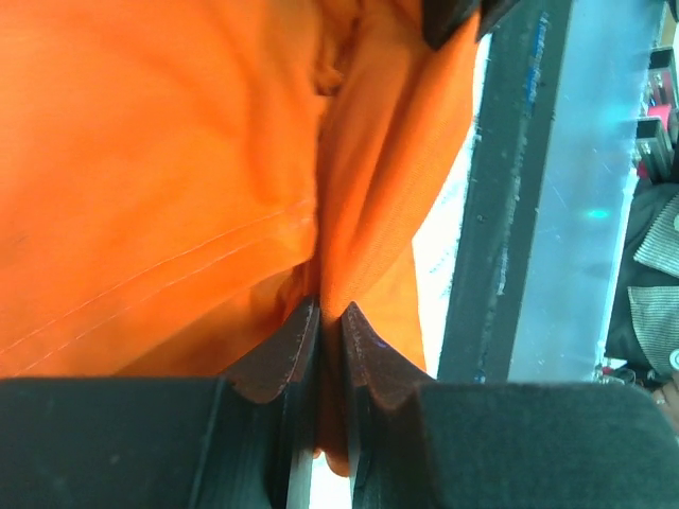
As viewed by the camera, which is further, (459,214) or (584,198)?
(584,198)

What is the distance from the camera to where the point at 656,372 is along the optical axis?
32.97 inches

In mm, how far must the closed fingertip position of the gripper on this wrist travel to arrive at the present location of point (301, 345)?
49

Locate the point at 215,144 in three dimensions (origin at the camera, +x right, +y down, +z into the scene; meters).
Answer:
(-0.034, -0.033, 0.121)

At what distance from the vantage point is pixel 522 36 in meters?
0.28

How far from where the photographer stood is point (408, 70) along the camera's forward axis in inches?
5.56

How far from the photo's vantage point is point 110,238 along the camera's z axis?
4.12 inches

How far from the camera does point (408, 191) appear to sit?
137mm

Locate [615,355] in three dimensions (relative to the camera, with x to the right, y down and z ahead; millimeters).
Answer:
(599, 205, 865)

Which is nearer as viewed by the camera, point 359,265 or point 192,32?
point 192,32

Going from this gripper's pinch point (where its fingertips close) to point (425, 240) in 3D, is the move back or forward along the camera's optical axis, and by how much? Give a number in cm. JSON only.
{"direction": "forward", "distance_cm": 7.4}

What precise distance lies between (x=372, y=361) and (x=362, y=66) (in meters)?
0.10

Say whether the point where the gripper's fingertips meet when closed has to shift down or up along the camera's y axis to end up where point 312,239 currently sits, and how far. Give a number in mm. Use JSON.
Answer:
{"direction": "up", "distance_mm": 24}

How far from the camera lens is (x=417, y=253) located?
0.22 m

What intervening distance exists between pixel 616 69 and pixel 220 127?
0.55 m

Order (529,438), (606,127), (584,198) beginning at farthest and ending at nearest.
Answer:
(606,127)
(584,198)
(529,438)

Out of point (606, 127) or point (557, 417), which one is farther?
point (606, 127)

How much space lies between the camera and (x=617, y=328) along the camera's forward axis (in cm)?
83.8

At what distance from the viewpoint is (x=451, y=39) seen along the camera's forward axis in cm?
13.6

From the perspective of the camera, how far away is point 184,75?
111 mm

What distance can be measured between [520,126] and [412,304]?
19.3cm

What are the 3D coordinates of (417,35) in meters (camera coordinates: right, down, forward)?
(0.030, -0.077, 0.142)

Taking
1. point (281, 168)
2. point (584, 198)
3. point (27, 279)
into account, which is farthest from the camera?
point (584, 198)

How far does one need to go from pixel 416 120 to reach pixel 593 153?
42.5 cm

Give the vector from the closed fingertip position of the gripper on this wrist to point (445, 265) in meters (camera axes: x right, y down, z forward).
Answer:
(0.068, -0.014, 0.093)

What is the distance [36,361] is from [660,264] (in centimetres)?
98.8

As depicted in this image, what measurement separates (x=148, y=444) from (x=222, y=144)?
10.5 centimetres
